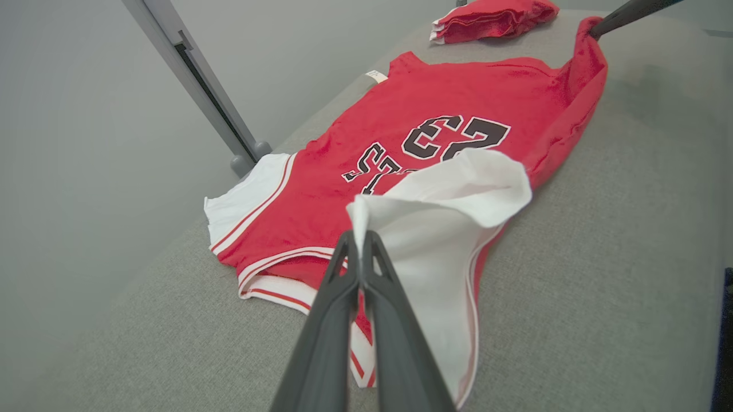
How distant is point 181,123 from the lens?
22.08 inches

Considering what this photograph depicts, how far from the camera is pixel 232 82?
23.31 inches

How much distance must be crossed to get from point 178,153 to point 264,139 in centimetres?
19.4

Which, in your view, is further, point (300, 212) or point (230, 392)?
point (300, 212)

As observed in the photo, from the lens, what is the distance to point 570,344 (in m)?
0.180

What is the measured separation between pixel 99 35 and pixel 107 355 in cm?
48.7

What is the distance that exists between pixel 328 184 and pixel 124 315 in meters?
0.265

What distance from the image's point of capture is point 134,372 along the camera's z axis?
242 millimetres

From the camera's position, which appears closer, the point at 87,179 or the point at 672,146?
the point at 672,146

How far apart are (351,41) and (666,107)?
0.710 m

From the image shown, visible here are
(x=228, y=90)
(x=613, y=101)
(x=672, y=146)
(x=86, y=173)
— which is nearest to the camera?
(x=672, y=146)

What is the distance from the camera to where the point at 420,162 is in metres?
0.298

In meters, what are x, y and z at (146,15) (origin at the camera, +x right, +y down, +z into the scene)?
(-0.369, -0.350, 0.453)

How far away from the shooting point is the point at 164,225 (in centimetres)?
60.6

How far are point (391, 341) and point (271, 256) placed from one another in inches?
8.74

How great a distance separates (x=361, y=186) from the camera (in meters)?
0.291

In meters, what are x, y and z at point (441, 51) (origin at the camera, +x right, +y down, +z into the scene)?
(0.132, -0.284, 0.466)

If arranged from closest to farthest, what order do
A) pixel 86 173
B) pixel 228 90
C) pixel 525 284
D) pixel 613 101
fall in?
pixel 525 284 < pixel 613 101 < pixel 86 173 < pixel 228 90

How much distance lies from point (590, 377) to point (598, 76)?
27.3cm

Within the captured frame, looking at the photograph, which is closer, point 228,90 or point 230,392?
point 230,392

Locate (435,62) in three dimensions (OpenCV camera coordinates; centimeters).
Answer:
(11.6, -25.4, 44.7)

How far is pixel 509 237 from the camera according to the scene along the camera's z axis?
0.228m

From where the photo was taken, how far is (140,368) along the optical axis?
0.243m
